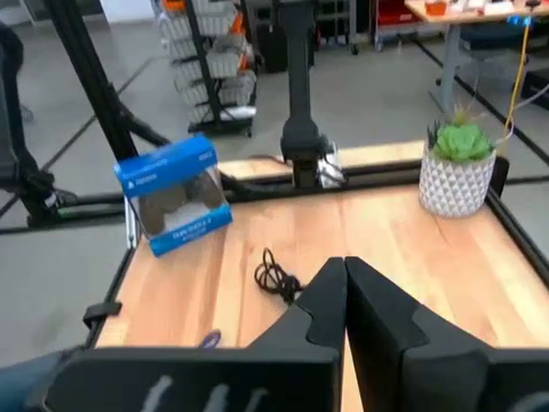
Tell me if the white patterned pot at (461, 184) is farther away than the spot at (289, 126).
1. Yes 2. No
2

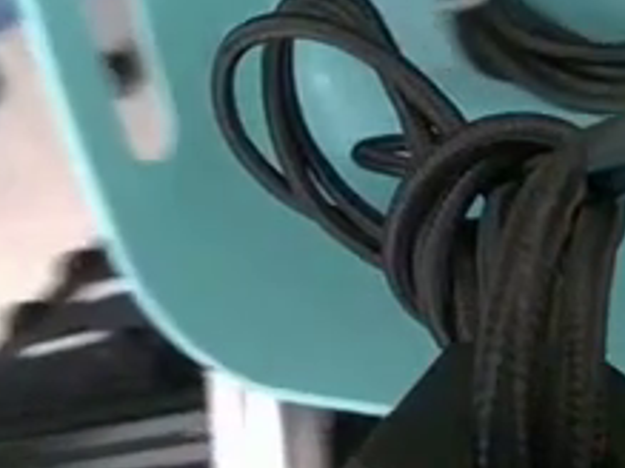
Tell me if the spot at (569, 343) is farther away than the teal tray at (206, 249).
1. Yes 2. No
2

